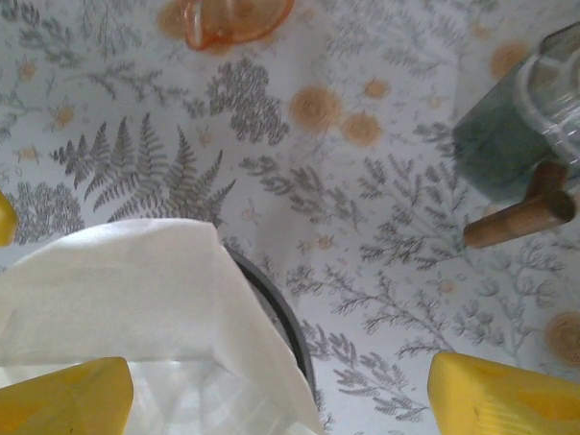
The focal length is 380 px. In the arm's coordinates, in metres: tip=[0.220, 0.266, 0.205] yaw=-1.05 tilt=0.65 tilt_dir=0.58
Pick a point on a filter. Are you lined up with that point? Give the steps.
Filter: at (129, 279)
Where the gripper would land if it went straight down: (280, 370)
Error right in the image ≈ -0.051 m
Error up in the image ≈ 0.026 m
Image right, in the arm's axes = (cos(yaw), sin(yaw)) = (cos(-1.05), sin(-1.05)) = (0.498, -0.867)
Image up, in the arm's axes = (-sin(yaw), cos(yaw)) = (0.867, 0.498)
Move = error right × image right + error up × image up = -0.051 × (0.498, -0.867) + 0.026 × (0.867, 0.498) = (-0.003, 0.057) m
New position = tip + move = (0.220, 0.266) + (-0.003, 0.057) = (0.217, 0.323) m
Length of the move = √((-0.003)² + 0.057²) = 0.057 m
Lined up (within 0.02 m)? 0.057 ≥ 0.02, so no
